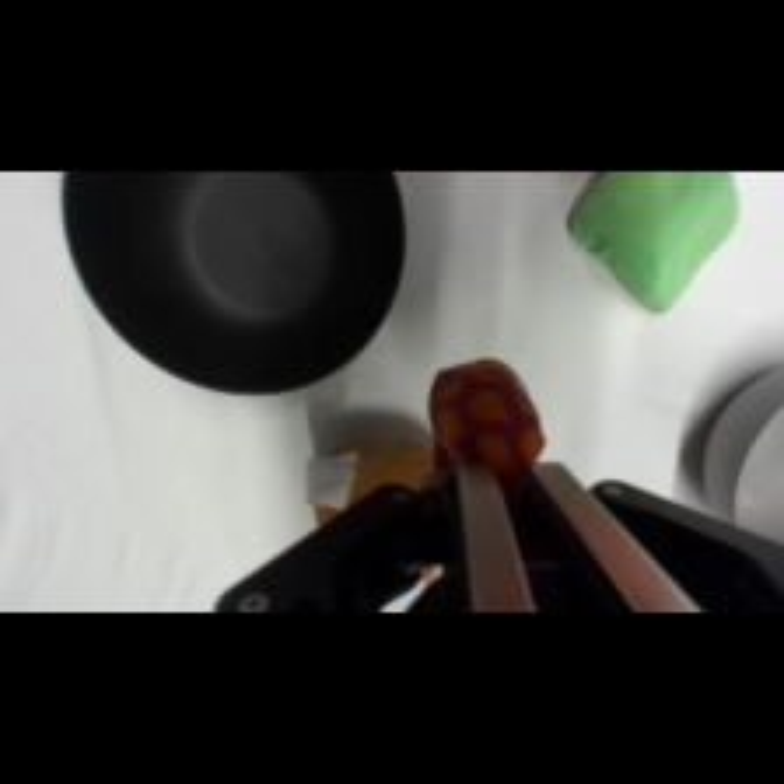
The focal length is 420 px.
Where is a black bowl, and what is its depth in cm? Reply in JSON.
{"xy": [225, 281], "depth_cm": 28.7}
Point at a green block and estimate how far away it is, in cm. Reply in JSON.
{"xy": [656, 229], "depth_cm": 26.4}
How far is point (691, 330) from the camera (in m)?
0.329
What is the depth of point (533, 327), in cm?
31.7
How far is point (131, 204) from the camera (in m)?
0.248
